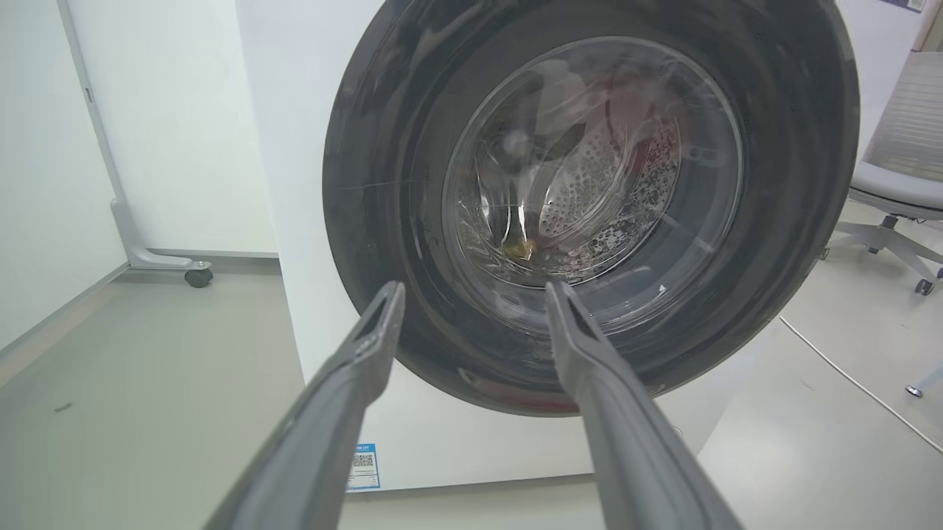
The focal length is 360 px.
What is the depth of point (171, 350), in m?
0.78
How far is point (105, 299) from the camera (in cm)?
89.2
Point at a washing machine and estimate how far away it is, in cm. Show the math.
Pixel: (471, 294)
Opposite edges: (278, 244), (824, 244)
Apparent size = 824 - 278 = 546 px
Real size: about 56.5 cm
Distance = focal length * real size / apparent size = 360 * 56.5 / 546 = 37.3 cm
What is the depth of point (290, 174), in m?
0.32
